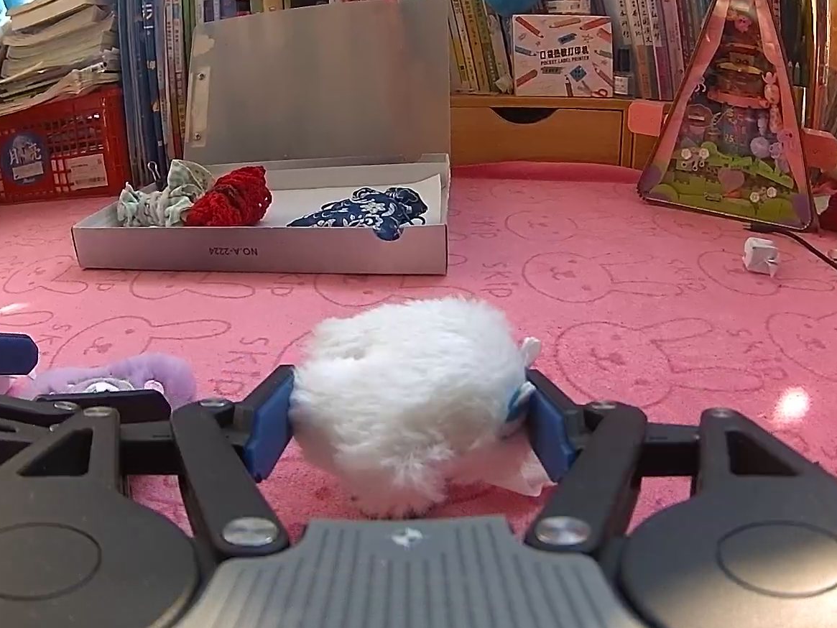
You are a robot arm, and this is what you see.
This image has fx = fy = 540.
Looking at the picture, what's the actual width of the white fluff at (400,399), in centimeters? 5.6 cm
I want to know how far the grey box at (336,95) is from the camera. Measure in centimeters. 58.5 cm
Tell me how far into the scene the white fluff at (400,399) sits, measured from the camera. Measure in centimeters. 11.9 cm
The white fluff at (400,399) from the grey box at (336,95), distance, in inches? 20.4 in
